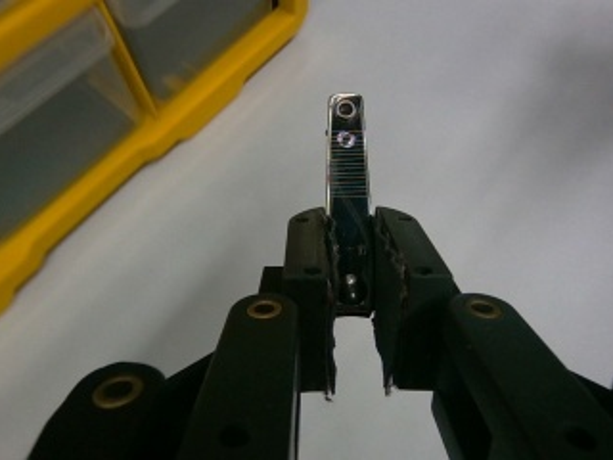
Verify: the surface at (562, 294) has smaller depth from the camera than the surface at (18, 52). (Y/N) N.
How much farther from the camera is the surface at (403, 177) than the surface at (90, 85) (cm)? About 6.3 centimetres.
Any idea how far the surface at (562, 294) is from the surface at (403, 177) (cm)? About 11.8 centimetres.
What's the distance from my viewpoint to the surface at (48, 46) (cm)? About 17.1 centimetres.
